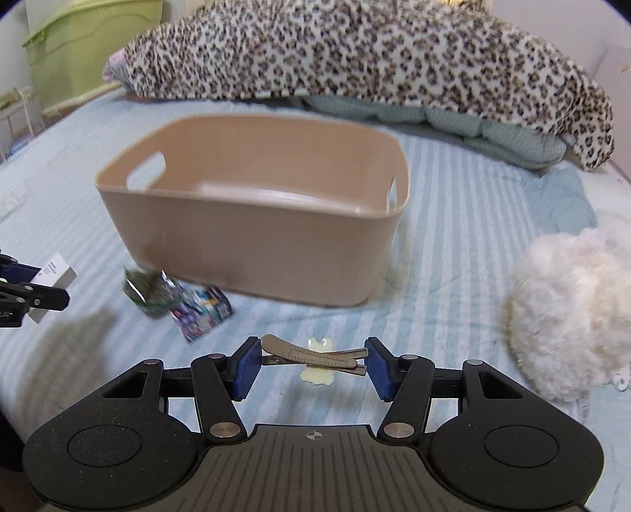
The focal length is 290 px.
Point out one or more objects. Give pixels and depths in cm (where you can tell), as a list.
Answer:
- white plush toy (568,307)
- leopard-print blanket (355,55): 50.5 cm
- bin (252,248): 22.6 cm
- box (201,313): 23.6 cm
- tan hair clip (312,353)
- green cabinet (79,47)

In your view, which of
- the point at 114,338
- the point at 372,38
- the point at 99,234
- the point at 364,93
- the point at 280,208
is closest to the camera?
the point at 280,208

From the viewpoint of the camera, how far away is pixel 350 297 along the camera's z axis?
262 mm

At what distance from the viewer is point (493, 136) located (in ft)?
1.837

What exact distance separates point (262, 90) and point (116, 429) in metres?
0.766

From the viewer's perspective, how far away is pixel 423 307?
283 millimetres

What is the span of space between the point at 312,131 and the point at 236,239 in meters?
0.202

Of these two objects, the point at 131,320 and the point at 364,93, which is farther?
the point at 364,93

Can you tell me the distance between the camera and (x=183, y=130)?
0.340 m

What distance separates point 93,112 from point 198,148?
2.751 ft

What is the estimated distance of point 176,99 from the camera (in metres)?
0.713

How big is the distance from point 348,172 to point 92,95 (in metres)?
1.218

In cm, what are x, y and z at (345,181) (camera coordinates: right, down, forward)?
(4.0, -12.5, 37.3)

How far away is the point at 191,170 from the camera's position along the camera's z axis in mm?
383

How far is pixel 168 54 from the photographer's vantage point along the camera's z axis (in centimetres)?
60.5

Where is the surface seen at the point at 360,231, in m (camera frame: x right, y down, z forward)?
(0.031, -0.031, 0.201)

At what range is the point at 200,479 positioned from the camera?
1.62 inches

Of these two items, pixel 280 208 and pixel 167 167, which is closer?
pixel 280 208
